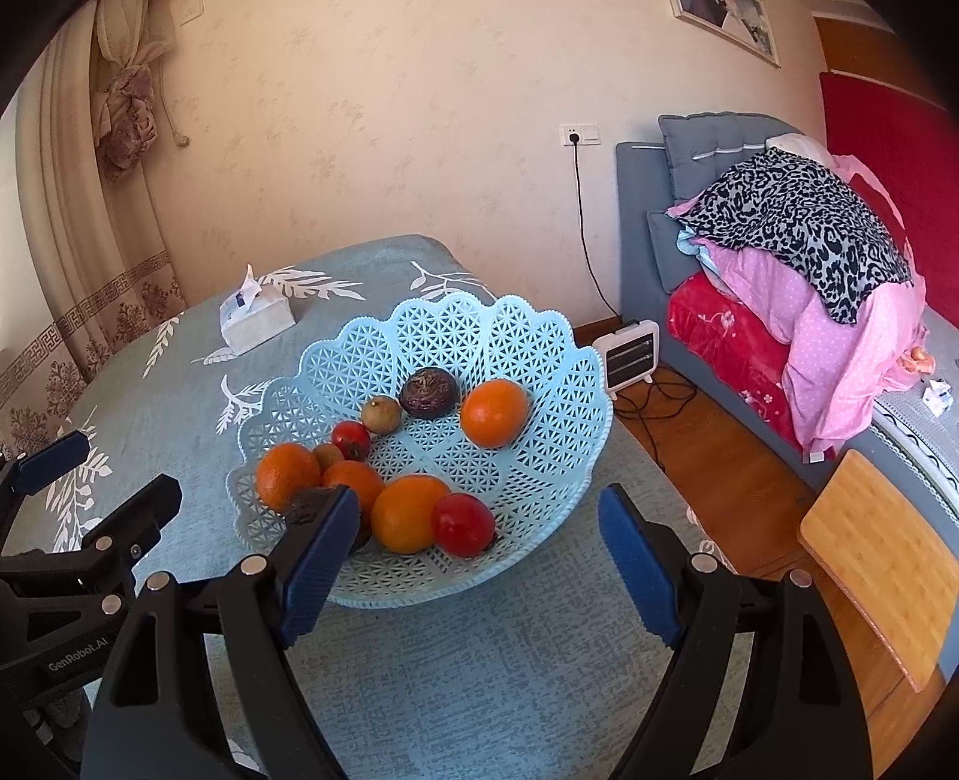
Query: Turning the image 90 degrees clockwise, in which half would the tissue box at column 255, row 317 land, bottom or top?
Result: top
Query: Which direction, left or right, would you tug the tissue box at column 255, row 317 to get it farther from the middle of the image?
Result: left
